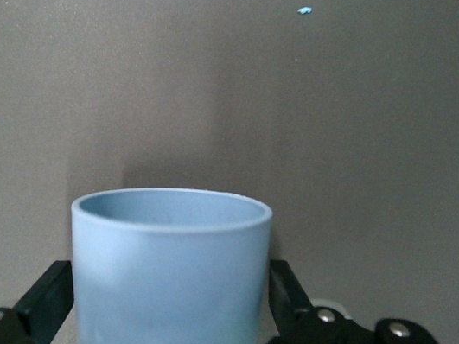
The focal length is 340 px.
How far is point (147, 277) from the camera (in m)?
0.11
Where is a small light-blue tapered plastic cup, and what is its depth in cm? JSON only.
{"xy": [169, 261], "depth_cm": 11.0}
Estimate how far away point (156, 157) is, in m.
0.18
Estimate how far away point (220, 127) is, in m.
0.18
